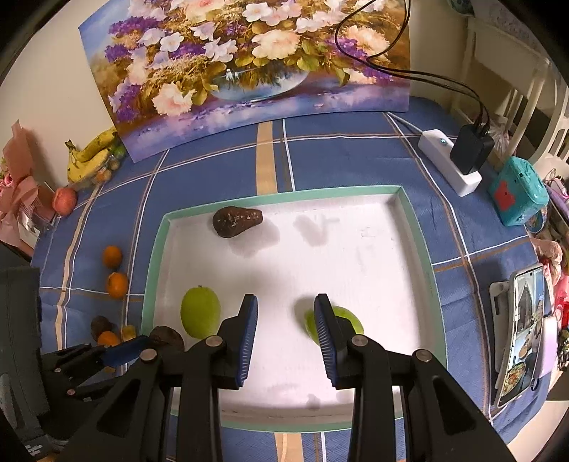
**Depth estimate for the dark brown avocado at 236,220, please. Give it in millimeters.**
Approx. 222 millimeters.

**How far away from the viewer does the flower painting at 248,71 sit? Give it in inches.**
Approx. 10.5 inches.

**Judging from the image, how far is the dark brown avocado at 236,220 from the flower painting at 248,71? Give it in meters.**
Approx. 0.256 meters.

